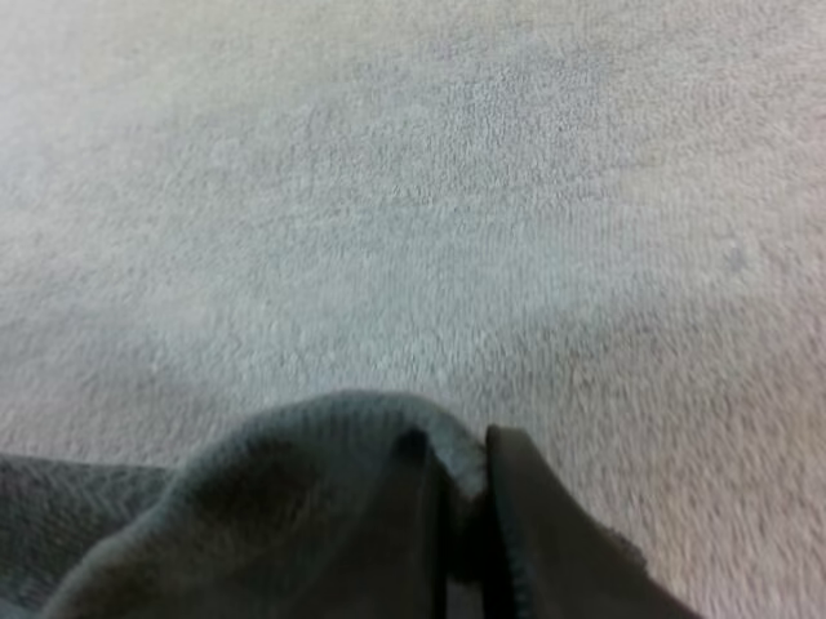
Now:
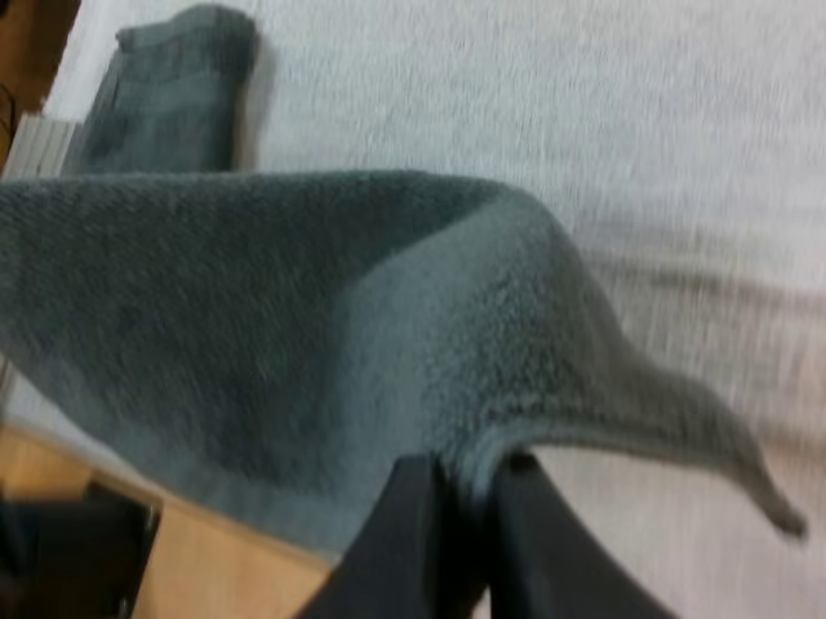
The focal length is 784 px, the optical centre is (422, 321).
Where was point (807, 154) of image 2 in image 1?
out of view
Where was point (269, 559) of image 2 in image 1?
out of view
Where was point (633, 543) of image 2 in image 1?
out of view
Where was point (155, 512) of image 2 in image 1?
out of view
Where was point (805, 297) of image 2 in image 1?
out of view
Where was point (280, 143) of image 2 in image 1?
out of view
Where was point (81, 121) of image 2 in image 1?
out of view
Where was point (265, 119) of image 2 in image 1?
out of view
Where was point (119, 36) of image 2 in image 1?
out of view
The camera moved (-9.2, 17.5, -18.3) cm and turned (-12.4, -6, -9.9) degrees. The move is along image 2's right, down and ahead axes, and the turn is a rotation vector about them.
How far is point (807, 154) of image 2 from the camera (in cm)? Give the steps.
Same point in image 1: out of view, so can't triangulate
Depth by eye ~ 39.3 cm
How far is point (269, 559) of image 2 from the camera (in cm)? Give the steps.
Same point in image 1: out of view, so can't triangulate
Depth by eye ~ 50.4 cm
